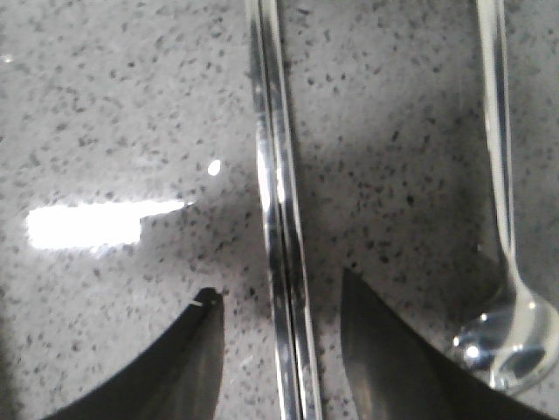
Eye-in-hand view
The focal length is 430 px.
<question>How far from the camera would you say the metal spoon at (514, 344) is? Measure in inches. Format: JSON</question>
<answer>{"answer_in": 6}</answer>
